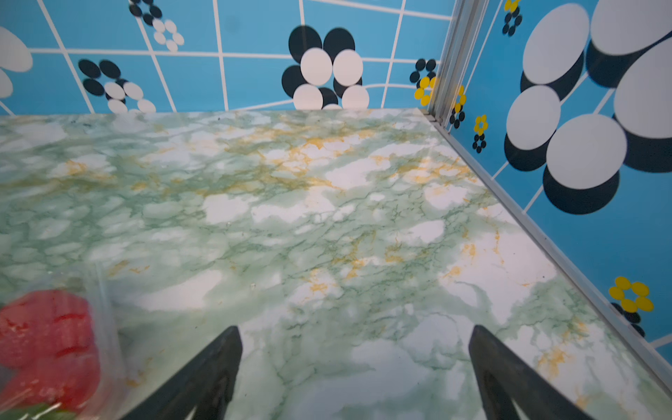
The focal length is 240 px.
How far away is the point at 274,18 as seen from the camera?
370 mm

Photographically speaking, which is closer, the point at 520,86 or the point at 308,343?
the point at 308,343

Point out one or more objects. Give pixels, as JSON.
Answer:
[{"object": "strawberry", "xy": [47, 334]}, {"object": "clear container wall", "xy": [105, 309]}]

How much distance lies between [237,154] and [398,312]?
26.4cm

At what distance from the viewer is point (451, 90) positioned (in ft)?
1.58

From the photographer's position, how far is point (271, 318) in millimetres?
171

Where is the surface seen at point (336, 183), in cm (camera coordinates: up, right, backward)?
(2.5, -1.5, -28.3)

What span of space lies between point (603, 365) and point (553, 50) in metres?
0.32

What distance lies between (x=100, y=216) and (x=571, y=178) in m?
0.51

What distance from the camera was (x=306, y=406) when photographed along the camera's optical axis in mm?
139

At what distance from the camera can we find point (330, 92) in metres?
0.46

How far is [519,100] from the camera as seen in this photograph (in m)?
0.34

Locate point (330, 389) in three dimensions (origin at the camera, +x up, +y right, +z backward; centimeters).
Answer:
(-10.7, -1.2, -14.5)

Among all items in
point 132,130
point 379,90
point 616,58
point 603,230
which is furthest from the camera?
point 379,90

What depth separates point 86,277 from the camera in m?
0.18

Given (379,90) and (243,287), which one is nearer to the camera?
(243,287)

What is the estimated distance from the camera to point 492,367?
7.9 cm

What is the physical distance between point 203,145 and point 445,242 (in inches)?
12.77
